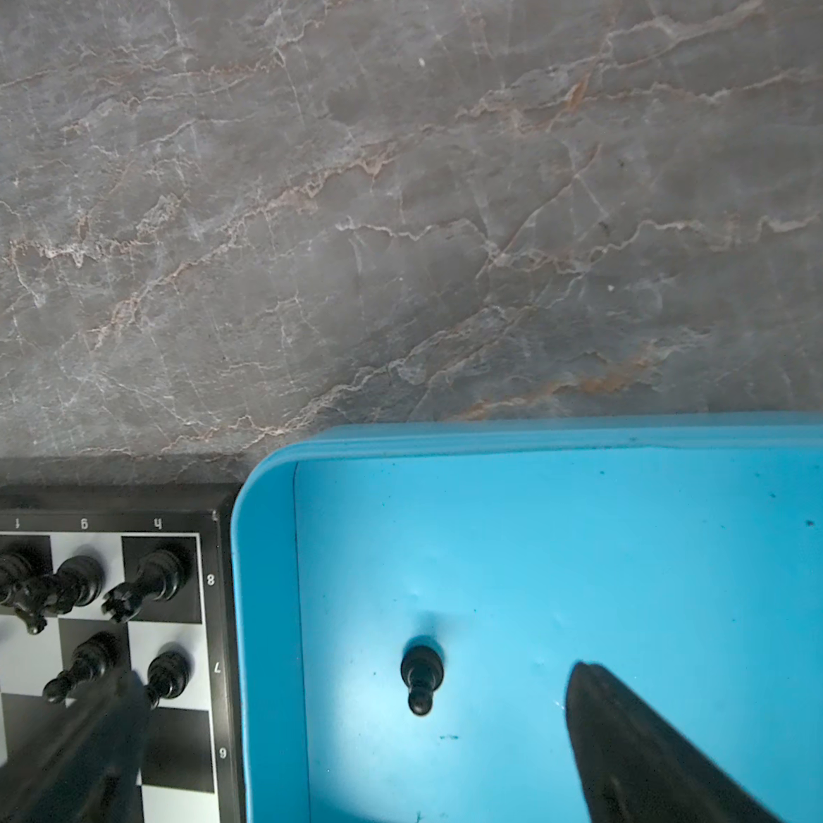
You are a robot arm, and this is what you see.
Query: Estimate the distance from the camera to the blue tray at [271, 622].
Result: 15.0 cm.
Query: Quick one: is the blue tray at [271, 622] leftward of the tool tip?
Result: Yes.
